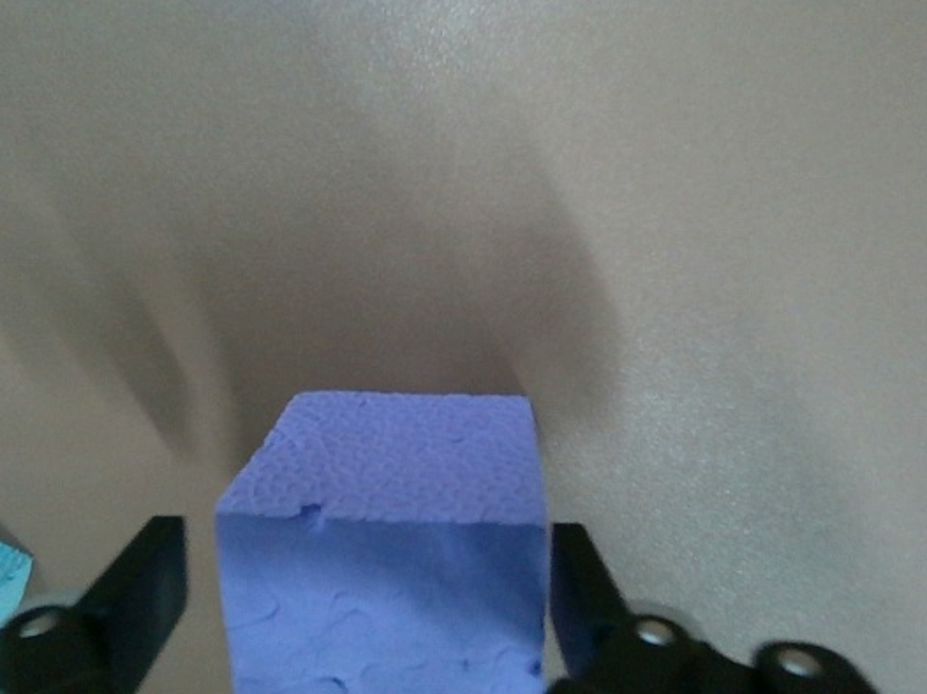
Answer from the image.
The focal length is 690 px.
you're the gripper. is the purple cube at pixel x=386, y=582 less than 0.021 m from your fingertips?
no
